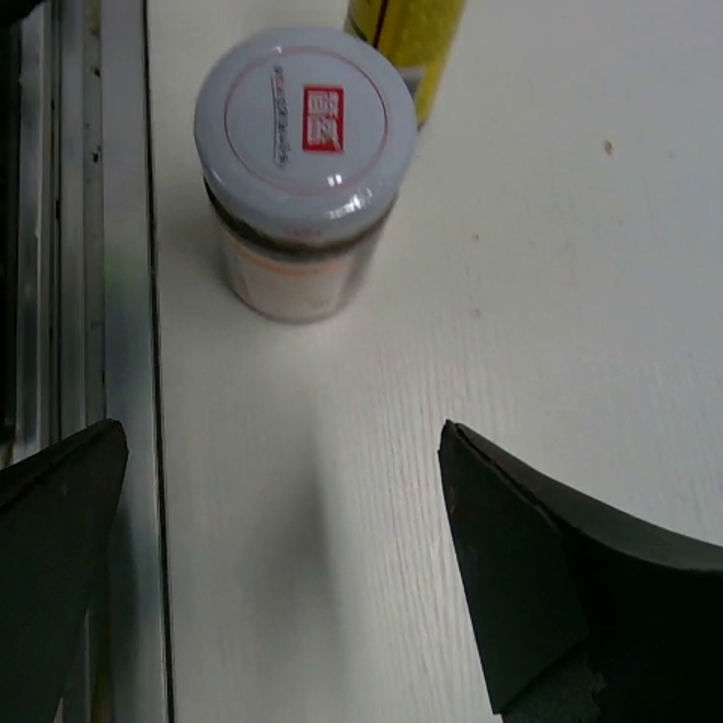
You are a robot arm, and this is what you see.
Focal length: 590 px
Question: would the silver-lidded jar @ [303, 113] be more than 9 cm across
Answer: nope

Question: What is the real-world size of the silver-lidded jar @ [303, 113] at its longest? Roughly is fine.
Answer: Maybe 4 in.

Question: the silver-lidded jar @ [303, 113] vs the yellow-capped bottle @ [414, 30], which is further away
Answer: The yellow-capped bottle is further away.

